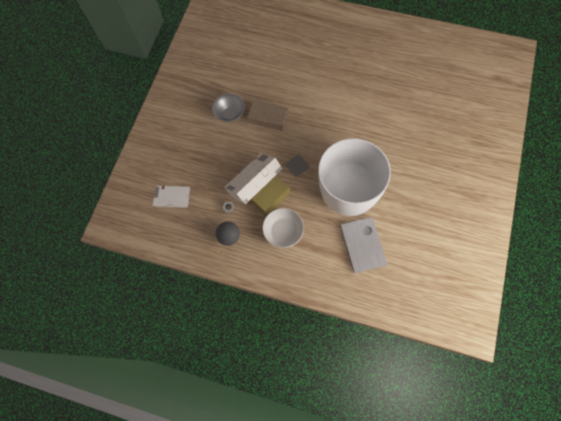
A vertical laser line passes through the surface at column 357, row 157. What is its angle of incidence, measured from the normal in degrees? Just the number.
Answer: 83
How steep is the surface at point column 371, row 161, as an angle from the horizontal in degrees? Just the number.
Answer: 83
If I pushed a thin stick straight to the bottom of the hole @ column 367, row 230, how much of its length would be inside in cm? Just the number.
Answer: 0.8
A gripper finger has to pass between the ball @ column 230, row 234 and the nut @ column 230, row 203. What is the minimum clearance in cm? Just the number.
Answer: 3.2
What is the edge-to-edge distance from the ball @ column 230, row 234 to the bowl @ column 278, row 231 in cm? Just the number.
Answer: 5.4
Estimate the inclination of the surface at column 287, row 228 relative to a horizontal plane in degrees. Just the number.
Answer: 0
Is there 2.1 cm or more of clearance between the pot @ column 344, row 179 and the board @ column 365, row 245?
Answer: Nope
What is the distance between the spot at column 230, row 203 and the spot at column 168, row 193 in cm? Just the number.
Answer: 15.9
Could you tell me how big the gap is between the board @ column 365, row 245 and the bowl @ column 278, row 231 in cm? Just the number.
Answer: 8.8
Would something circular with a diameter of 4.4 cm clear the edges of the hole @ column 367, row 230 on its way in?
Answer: Nope
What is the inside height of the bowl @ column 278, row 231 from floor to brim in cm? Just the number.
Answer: 2.6
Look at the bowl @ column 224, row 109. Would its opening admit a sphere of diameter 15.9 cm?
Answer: Nope
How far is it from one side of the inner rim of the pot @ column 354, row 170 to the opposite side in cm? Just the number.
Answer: 15.3
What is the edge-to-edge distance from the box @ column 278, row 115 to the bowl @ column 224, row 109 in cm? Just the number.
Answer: 1.4
